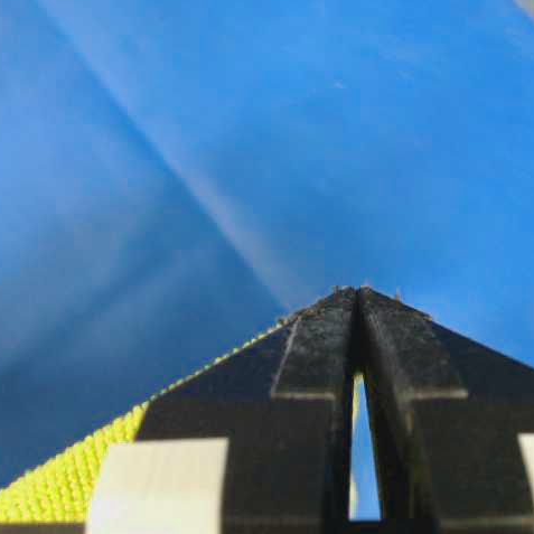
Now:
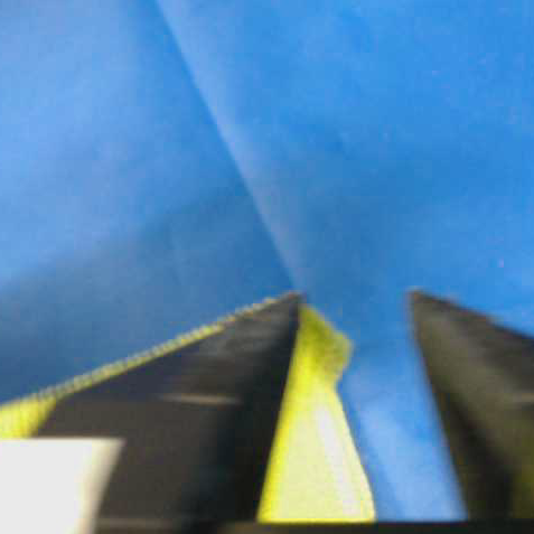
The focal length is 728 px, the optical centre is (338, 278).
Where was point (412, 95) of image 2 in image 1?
out of view
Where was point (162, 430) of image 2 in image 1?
on the gripper
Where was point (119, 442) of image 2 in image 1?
on the gripper
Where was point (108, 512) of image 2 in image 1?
on the gripper
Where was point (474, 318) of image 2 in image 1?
on the gripper
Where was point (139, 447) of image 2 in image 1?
on the gripper
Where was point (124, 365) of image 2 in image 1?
on the gripper
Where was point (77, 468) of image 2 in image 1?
on the gripper
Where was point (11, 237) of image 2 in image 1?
out of view
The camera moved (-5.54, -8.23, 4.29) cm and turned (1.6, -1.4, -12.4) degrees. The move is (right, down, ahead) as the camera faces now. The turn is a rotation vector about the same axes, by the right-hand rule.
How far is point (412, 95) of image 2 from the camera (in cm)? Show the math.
Match in image 1: out of view, so can't triangulate
Depth by eye ~ 29.2 cm
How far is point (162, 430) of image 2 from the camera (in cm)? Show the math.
Match in image 1: it moves with the camera, so can't triangulate
Depth by eye ~ 9.1 cm
